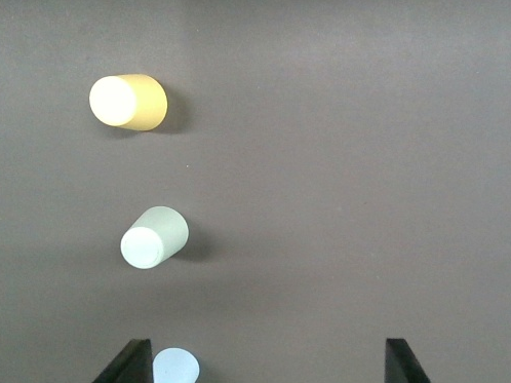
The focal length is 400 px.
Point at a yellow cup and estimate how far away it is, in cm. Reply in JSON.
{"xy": [125, 101], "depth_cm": 46.4}
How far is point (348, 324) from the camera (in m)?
0.621
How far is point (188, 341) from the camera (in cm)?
63.1
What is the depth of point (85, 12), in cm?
51.7
